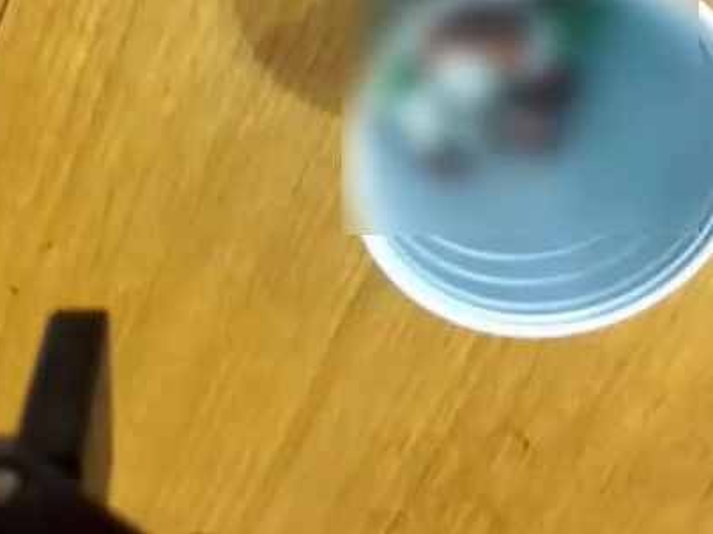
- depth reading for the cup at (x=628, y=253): 13.6 inches
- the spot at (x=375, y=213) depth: 13.9 inches
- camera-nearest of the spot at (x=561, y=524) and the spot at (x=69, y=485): the spot at (x=69, y=485)
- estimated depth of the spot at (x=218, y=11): 15.8 inches
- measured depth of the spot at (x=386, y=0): 16.1 inches
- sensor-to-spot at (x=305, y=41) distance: 16.2 inches
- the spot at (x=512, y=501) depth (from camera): 19.9 inches
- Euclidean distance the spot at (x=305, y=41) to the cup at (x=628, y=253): 5.0 inches
